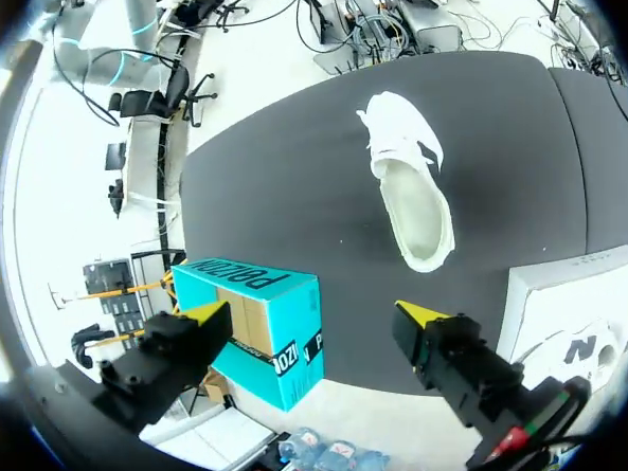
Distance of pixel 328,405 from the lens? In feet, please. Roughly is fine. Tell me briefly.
5 feet, roughly.
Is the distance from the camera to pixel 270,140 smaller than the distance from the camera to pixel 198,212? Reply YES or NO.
YES
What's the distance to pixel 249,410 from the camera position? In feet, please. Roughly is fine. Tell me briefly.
Maybe 7 feet.
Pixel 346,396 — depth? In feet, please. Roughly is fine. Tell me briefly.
5 feet, roughly.
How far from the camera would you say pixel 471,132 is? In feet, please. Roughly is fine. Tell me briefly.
1 foot or so.
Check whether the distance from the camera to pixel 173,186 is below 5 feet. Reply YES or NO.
NO
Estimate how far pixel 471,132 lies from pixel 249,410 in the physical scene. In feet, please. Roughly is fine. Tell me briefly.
That's roughly 11 feet.
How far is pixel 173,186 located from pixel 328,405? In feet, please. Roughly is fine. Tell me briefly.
Straight line: 10 feet.
